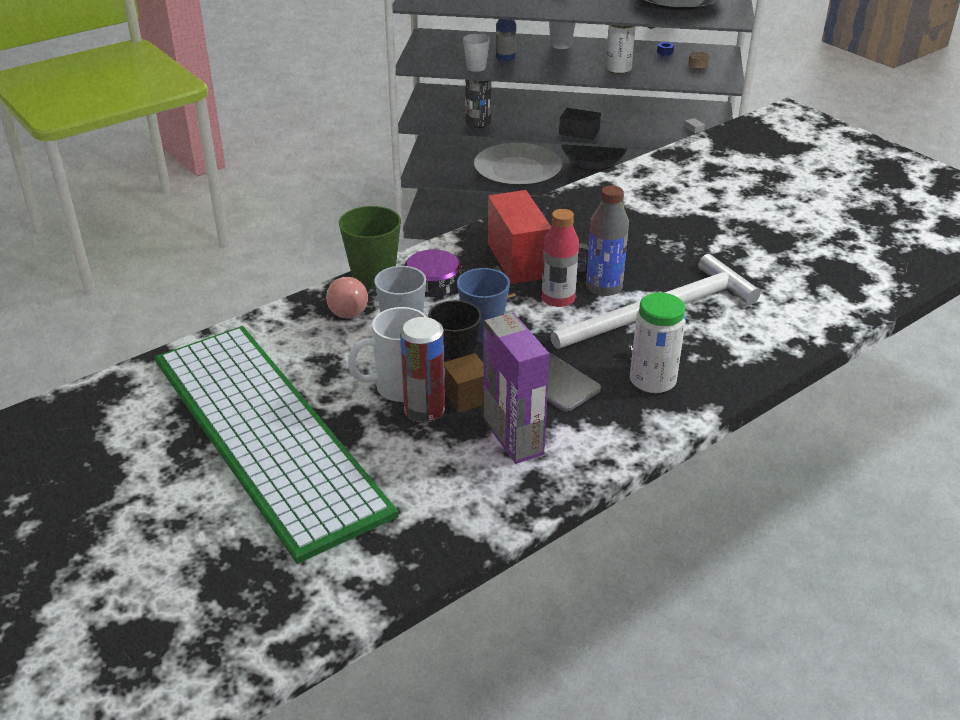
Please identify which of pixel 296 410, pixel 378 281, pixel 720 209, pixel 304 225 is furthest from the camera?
pixel 304 225

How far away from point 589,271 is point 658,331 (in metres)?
0.267

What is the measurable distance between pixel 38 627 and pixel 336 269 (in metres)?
1.824

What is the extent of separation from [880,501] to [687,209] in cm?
81.0

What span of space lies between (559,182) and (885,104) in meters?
1.462

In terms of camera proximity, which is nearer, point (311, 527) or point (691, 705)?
point (311, 527)

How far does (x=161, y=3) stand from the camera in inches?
117.18

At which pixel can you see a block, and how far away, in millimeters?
(517, 235), 1586 millimeters

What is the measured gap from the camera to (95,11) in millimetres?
2819

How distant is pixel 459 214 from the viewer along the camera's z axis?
3.091m

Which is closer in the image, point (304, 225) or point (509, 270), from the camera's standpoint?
point (509, 270)

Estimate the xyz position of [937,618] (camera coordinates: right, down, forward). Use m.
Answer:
(0.831, 0.469, 1.966)

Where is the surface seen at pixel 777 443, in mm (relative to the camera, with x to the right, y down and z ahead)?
(642, 180, 2337)

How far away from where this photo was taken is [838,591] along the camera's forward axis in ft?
6.610

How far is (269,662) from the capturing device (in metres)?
1.094

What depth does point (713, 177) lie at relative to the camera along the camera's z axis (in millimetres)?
1904

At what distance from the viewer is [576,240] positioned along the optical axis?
1538mm

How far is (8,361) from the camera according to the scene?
8.391ft
